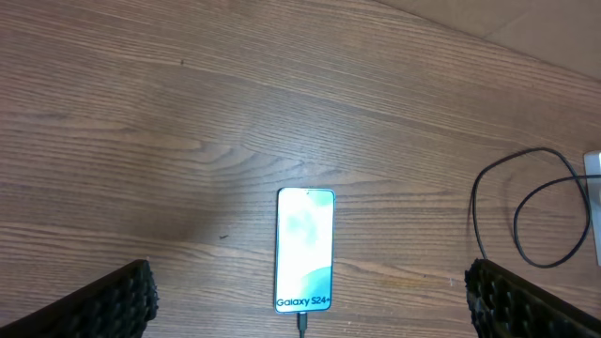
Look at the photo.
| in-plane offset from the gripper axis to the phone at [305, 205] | right 6 millimetres, down 142 millimetres |
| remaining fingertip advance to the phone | 262 millimetres |
